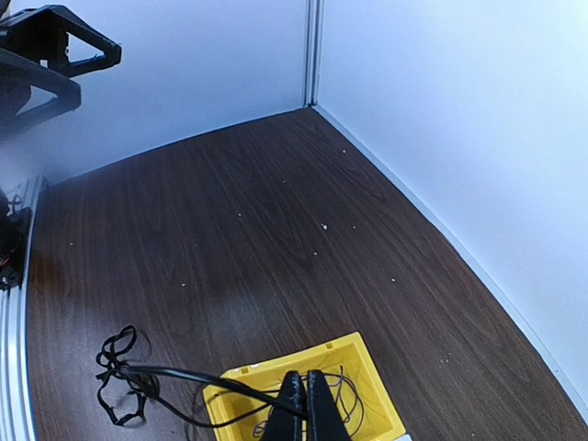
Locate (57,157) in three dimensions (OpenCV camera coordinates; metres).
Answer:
(-0.568, -0.144, 0.574)

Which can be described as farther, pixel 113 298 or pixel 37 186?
pixel 37 186

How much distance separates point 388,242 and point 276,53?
1.695ft

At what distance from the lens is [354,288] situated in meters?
0.429

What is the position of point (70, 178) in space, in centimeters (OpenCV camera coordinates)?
(-56.4, -9.9, 62.5)

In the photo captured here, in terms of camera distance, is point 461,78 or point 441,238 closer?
point 461,78

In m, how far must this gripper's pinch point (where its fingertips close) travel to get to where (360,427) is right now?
0.282

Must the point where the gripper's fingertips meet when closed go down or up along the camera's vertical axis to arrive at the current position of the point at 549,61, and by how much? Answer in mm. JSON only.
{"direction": "up", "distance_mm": 244}

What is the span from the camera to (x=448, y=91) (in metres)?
0.421

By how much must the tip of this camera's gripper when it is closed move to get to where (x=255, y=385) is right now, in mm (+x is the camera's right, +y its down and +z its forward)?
(-48, 126, 211)

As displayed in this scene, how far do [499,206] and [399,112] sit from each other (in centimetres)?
25.5

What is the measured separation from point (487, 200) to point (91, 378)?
2.056 feet

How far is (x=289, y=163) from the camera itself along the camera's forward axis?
611 mm

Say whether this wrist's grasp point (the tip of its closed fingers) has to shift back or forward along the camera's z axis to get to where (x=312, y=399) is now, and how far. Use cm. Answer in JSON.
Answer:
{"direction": "back", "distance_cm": 1.9}

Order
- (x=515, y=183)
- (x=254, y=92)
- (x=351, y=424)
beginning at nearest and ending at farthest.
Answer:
(x=351, y=424) → (x=515, y=183) → (x=254, y=92)

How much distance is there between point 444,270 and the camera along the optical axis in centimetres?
45.2

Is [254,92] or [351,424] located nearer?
[351,424]

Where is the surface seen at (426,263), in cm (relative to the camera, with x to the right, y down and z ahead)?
(20.3, 7.0, 46.2)

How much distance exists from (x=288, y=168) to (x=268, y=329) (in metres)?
0.320

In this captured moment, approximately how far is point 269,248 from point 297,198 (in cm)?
11.5

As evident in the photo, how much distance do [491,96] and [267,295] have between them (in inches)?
16.59

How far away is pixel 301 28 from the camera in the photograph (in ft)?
2.163

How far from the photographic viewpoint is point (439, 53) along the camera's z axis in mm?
407

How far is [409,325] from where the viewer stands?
0.392m

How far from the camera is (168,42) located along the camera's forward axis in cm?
54.3

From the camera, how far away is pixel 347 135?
691 millimetres

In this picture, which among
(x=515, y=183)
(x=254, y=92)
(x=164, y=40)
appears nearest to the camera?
(x=515, y=183)
